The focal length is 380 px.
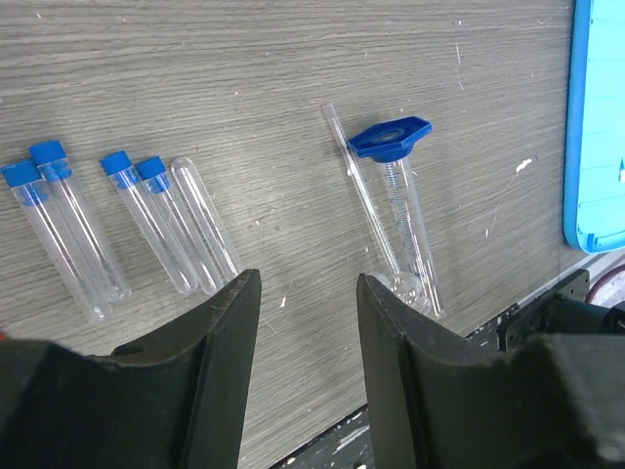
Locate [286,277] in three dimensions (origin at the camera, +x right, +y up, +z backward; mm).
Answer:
(-17, -28, -259)

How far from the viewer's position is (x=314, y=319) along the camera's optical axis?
276 millimetres

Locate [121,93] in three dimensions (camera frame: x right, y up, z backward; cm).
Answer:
(-9.7, 7.2, -19.2)

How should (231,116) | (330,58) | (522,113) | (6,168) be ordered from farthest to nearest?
(522,113) > (330,58) > (231,116) > (6,168)

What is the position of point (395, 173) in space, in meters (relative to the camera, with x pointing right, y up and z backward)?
(0.059, 0.044, -0.271)

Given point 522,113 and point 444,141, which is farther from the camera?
point 522,113

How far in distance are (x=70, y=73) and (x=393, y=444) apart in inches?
8.04

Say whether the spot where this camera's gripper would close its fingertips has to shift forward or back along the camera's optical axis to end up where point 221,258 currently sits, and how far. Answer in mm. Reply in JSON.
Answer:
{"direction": "forward", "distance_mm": 82}

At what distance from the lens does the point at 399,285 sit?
31.8cm

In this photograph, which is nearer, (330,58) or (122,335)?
(122,335)

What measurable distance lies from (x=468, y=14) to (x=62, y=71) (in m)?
0.315

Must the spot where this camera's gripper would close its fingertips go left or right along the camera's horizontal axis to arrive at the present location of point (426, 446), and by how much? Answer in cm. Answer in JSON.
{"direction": "right", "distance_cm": 2.3}

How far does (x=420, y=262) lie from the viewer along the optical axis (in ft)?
1.059

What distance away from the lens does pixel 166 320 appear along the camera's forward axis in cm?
21.8

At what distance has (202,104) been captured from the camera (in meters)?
0.215

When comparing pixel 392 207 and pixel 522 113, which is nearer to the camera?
pixel 392 207

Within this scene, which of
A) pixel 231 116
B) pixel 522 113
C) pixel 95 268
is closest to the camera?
pixel 95 268

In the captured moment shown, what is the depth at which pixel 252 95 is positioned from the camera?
23.0 centimetres

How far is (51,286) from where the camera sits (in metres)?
0.185

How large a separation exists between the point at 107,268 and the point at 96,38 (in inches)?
4.46

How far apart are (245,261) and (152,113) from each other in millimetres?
99

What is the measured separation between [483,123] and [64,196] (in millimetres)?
342

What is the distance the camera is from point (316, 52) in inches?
9.88

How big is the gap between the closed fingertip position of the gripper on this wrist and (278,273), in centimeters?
10.8

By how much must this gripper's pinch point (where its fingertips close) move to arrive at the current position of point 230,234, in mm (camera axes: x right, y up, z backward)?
(-47, 18, -84)

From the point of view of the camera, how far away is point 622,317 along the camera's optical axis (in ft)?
1.268

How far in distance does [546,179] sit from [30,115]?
47.4cm
